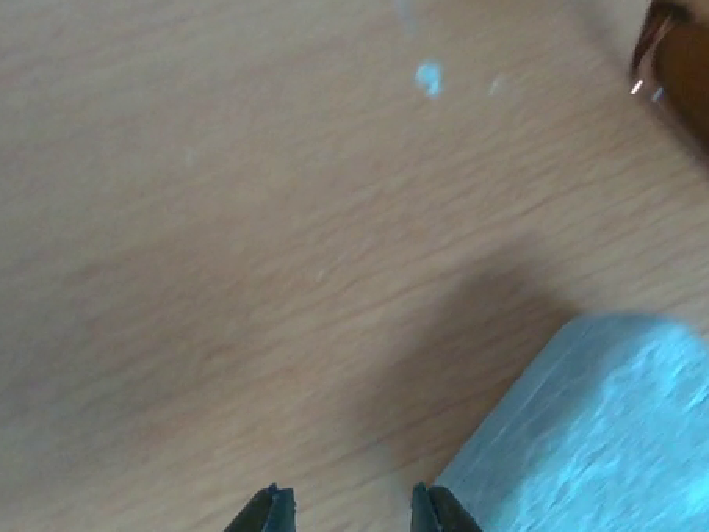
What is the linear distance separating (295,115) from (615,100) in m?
0.081

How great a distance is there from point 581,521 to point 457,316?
0.054 metres

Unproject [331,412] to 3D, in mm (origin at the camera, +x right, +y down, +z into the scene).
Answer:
(-6, 35, 144)

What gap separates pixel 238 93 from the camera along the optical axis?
14.6 cm

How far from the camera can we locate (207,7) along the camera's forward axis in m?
0.146

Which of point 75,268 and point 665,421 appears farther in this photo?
point 75,268

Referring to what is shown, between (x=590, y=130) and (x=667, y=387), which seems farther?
(x=590, y=130)

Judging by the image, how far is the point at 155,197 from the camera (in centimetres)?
14.2

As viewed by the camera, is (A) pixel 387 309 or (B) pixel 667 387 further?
(A) pixel 387 309

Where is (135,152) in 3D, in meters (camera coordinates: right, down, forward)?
(-0.051, -0.026, 0.142)

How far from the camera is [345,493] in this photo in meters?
0.143

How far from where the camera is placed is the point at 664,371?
0.118 m

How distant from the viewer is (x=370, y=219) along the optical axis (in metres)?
0.148

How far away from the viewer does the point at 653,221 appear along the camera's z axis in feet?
0.516

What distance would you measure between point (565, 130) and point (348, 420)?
0.090 meters

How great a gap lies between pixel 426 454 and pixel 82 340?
0.085 metres

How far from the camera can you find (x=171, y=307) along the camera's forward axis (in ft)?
0.461

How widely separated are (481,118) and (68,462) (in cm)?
12.7

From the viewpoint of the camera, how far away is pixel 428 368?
0.484ft

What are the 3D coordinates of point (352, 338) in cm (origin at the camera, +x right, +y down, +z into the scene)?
(0.0, 1.7, 14.6)

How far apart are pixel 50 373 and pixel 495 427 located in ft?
0.336
